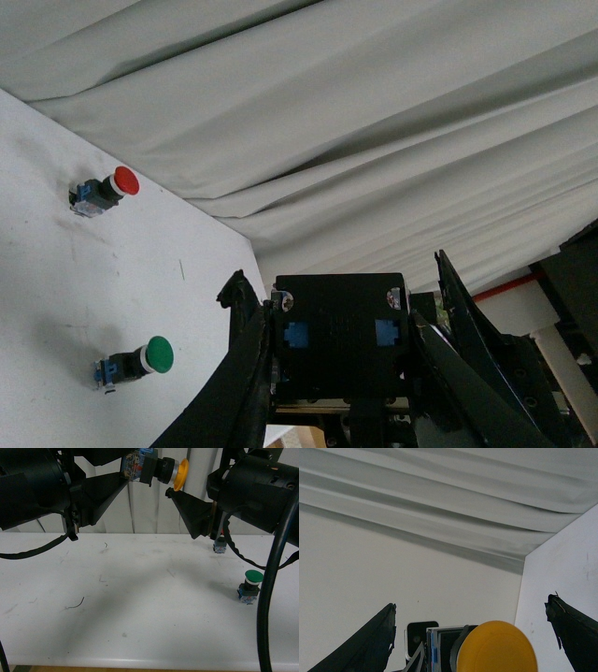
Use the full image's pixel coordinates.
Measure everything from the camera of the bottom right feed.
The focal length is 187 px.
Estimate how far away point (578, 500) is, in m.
0.446
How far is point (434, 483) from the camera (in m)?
0.497
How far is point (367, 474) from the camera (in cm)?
53.3
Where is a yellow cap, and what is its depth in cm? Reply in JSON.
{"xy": [497, 648], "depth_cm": 7.4}
